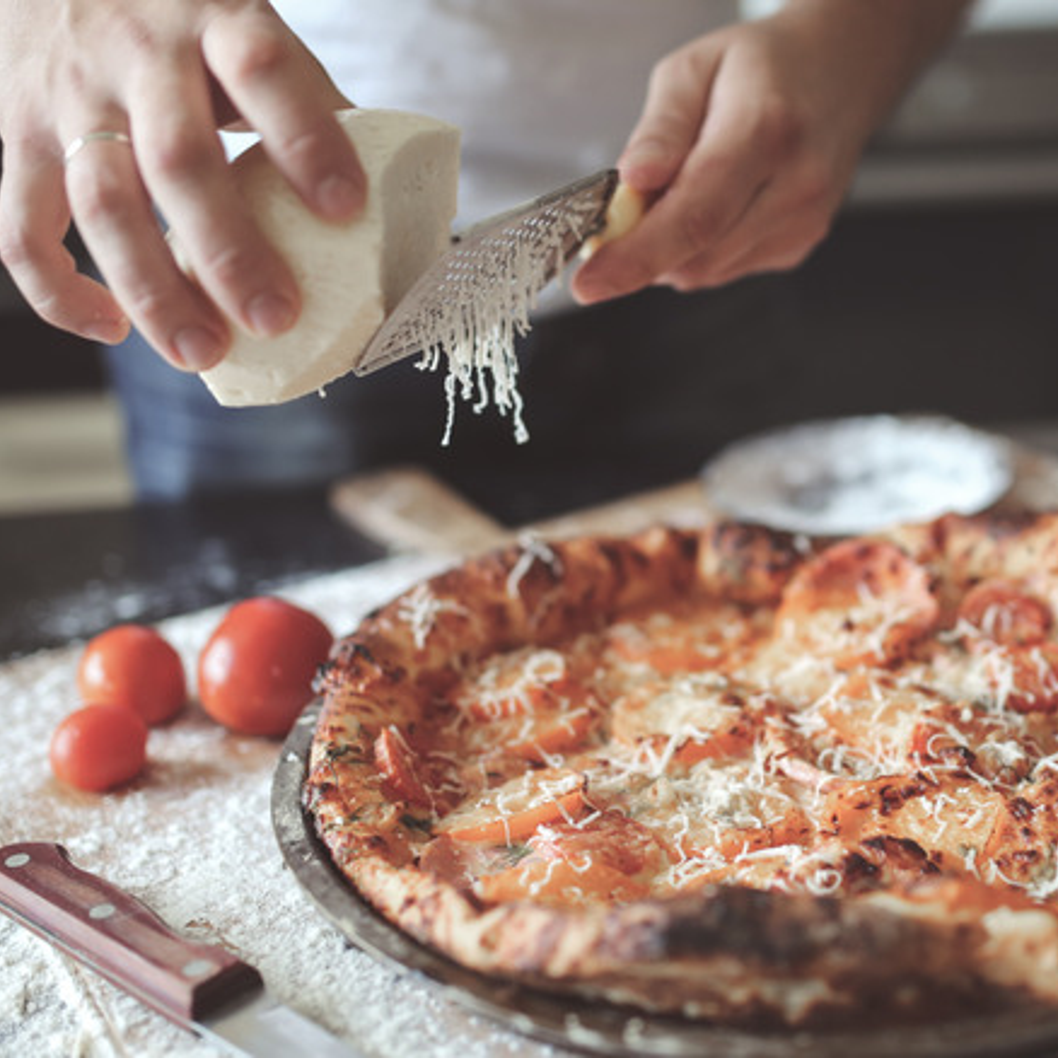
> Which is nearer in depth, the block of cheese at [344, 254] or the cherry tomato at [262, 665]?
The nearer one is the block of cheese.
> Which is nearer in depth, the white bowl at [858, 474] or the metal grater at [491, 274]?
The nearer one is the metal grater.
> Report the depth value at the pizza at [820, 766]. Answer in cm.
Around 65.9 cm.
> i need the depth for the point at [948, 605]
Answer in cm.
It's roughly 74.6 cm from the lens.
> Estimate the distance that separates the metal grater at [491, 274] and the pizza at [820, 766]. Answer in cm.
That's roughly 16.4 cm.
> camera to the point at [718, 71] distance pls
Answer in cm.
Looks like 75.4 cm.
